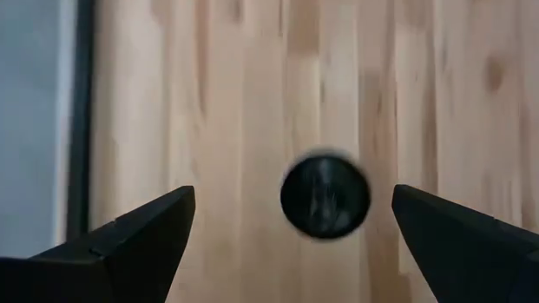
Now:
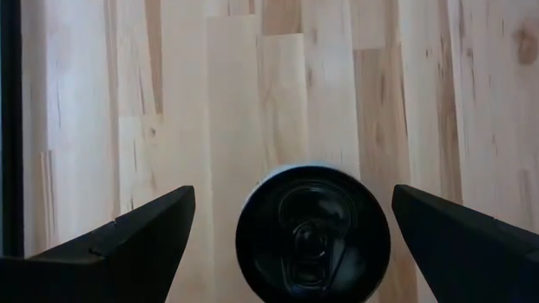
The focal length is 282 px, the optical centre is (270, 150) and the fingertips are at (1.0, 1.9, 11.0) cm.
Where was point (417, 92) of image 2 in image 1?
[406, 109]
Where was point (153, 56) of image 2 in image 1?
[200, 69]
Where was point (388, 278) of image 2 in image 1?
[373, 246]
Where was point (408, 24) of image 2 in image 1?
[402, 54]
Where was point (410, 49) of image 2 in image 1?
[403, 75]
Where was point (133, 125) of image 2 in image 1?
[182, 122]
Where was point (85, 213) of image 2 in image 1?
[140, 189]
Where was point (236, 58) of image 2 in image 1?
[266, 72]
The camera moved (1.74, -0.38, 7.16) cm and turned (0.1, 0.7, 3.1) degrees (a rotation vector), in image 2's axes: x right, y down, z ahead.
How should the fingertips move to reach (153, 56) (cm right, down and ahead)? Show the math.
In image 1: (200, 69)
Lens distortion: small
Corrected for the turn = (200, 69) rotated by (-0.1, -0.7, -3.1) degrees = (192, 73)
Parallax in x = 192 - 153 = 39 px
Pixels from centre = 192 - 270 = -78 px
Depth = (focal length * move right - pixels from centre * move ahead) / parallax = (282 * 1.74 - (-78) * 7.16) / 39 = (490.68 - (-558.48)) / 39 = 1049.16 / 39 = 26.9 cm
Right of the camera = (x - centre x) * depth / focal length = (153 - 270) * 26.9 / 282 = -11.2 cm
Down from the camera = (y - centre y) * depth / focal length = (56 - 150) * 26.9 / 282 = -9.0 cm
From the fingertips = (right, down, depth) - fingertips = (-11.2, -9.0, 26.9) - (1.0, 1.9, 11.0) = (-12.2, -10.9, 15.9) cm
Between the fingers? no
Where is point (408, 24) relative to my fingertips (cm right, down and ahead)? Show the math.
In image 1: (402, 54)
Lens distortion: small
Corrected for the turn = (402, 54) rotated by (-0.1, -0.7, -3.1) degrees = (392, 48)
Parallax in y = 48 - 24 = 24 px
Pixels from centre = 48 - 150 = -102 px
Depth = (focal length * move down - pixels from centre * move ahead) / parallax = (282 * (-0.38) - (-102) * 7.16) / 24 = (-107.16 - (-730.32)) / 24 = 623.16 / 24 = 26.0 cm
Right of the camera = (x - centre x) * depth / focal length = (408 - 270) * 26.0 / 282 = 12.7 cm
Down from the camera = (y - centre y) * depth / focal length = (24 - 150) * 26.0 / 282 = -11.6 cm
From the fingertips = (right, down, depth) - fingertips = (12.7, -11.6, 26.0) - (1.0, 1.9, 11.0) = (11.7, -13.5, 15.0) cm
Between the fingers? no
